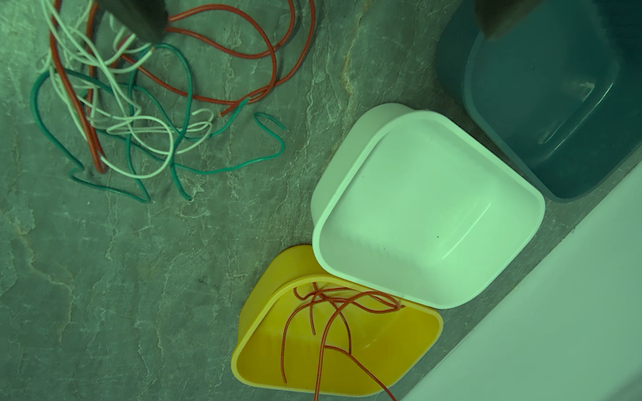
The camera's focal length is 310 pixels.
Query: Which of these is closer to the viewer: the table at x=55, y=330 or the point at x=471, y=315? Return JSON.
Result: {"value": "table at x=55, y=330"}
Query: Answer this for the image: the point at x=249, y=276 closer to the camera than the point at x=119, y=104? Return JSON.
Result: {"value": false}
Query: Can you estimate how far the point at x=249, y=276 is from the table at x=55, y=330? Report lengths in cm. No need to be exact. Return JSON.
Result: {"value_cm": 20}
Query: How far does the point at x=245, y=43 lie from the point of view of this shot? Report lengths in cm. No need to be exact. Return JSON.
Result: {"value_cm": 25}
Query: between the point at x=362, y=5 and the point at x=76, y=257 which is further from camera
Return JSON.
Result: {"value": "point at x=76, y=257"}
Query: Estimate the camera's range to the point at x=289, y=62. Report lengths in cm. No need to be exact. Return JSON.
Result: {"value_cm": 26}
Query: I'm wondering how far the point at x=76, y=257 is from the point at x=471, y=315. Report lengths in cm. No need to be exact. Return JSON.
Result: {"value_cm": 55}
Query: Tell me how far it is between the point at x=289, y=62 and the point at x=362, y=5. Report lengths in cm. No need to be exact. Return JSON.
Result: {"value_cm": 7}
